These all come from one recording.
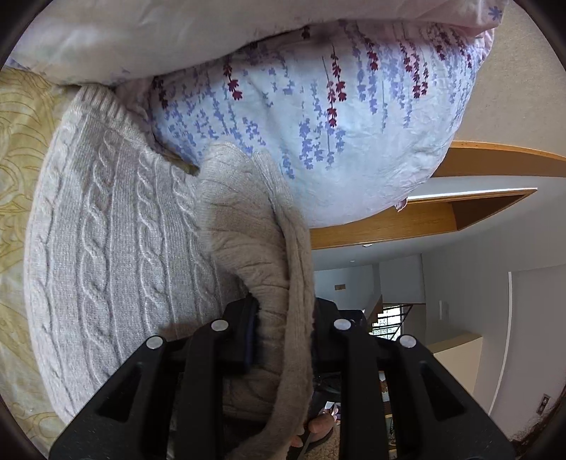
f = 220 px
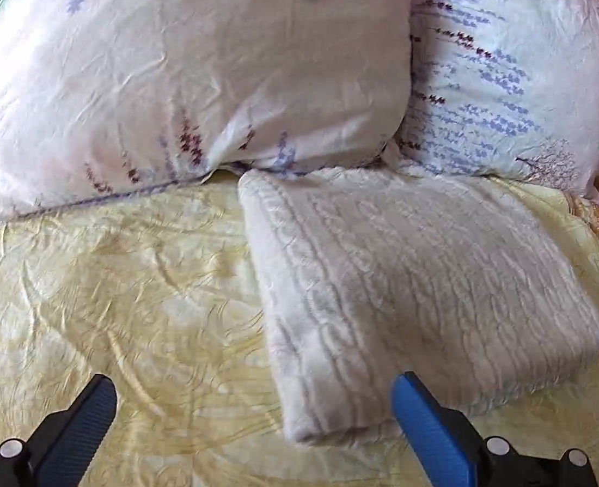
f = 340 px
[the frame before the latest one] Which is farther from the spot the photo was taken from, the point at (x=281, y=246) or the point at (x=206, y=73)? the point at (x=206, y=73)
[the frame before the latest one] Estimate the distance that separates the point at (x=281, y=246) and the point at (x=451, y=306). 3.832 metres
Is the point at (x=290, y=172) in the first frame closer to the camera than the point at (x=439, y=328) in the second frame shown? no
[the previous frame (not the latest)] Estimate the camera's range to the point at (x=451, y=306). 2.517 metres
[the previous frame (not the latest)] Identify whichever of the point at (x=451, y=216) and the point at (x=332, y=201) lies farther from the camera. the point at (x=451, y=216)
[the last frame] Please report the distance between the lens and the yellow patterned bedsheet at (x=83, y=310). 0.200 metres
